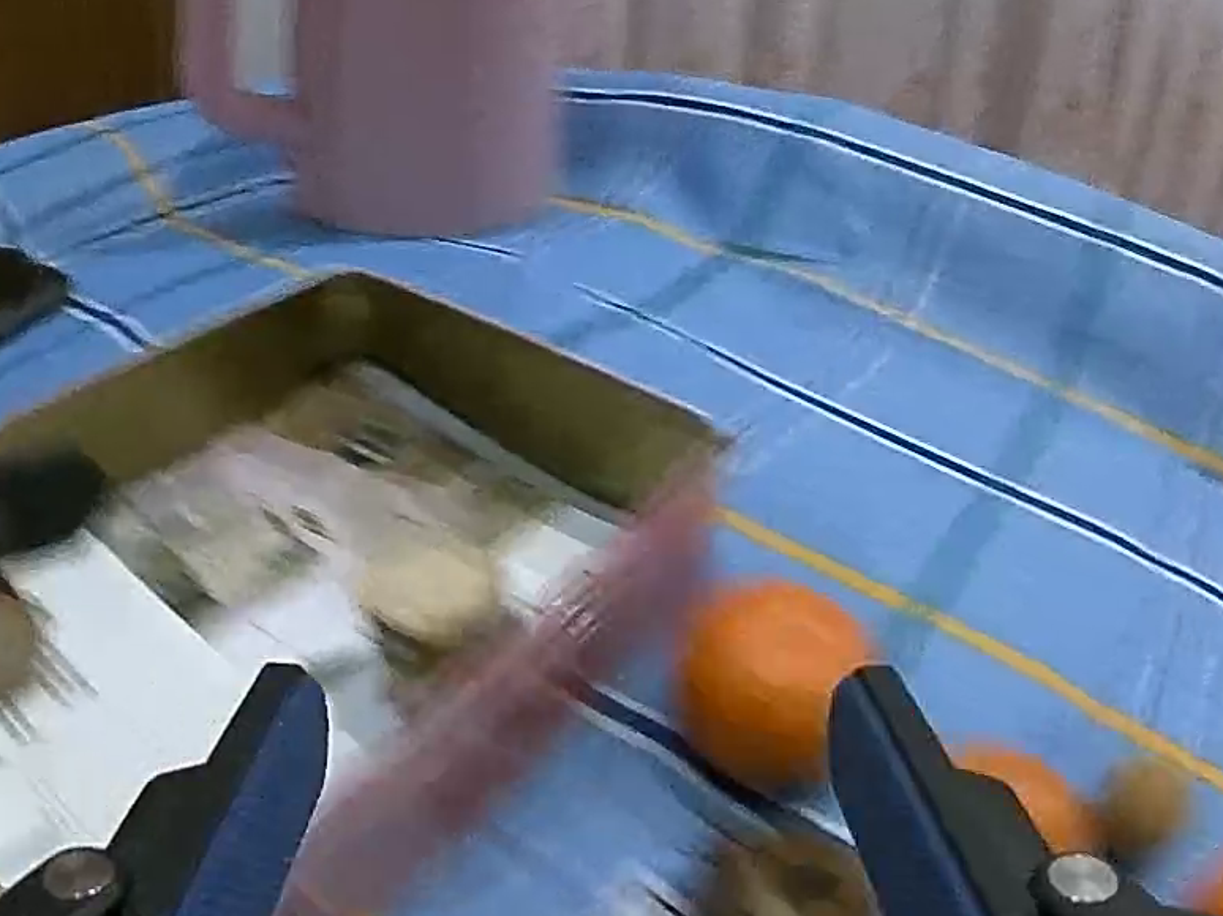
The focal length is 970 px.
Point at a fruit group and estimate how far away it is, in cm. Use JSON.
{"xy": [767, 649], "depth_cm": 20.1}
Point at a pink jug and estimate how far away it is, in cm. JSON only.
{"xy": [424, 108], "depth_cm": 41.7}
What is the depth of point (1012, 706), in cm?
22.5
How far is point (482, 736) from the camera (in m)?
0.181
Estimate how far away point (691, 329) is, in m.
0.380
